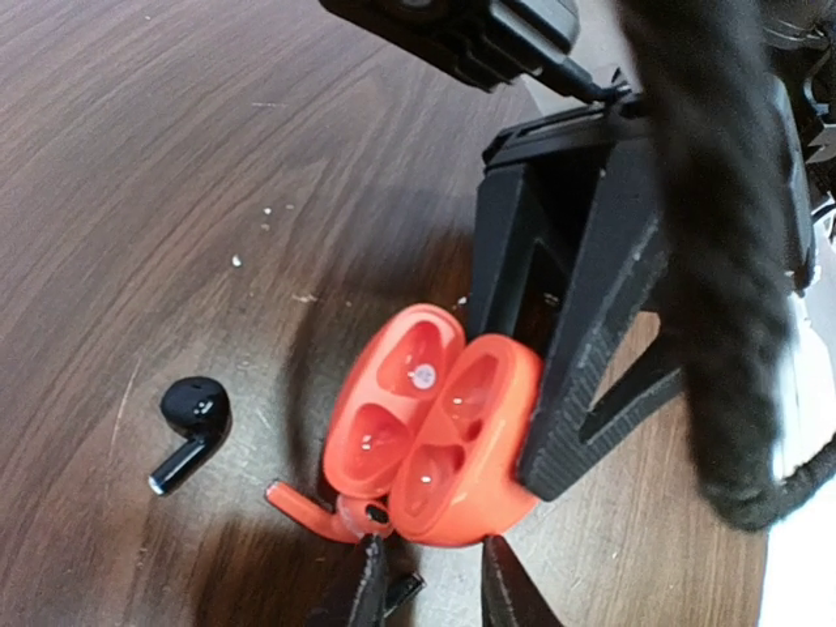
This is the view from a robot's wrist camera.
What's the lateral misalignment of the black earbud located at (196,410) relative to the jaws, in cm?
left 5.6
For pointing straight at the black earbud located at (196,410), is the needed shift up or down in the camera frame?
up
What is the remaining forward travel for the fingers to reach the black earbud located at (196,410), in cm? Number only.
1.3
